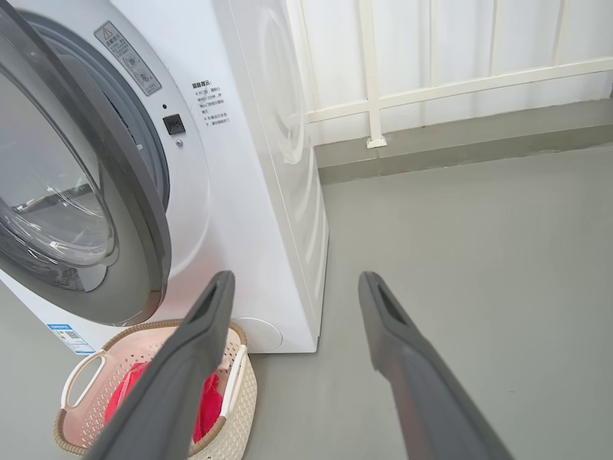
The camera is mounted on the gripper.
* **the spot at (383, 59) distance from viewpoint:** 110.8 cm
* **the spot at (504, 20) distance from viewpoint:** 101.7 cm
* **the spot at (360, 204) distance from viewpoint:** 103.8 cm
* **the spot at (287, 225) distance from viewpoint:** 47.1 cm
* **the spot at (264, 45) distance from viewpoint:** 43.7 cm
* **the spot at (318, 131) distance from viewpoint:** 124.3 cm
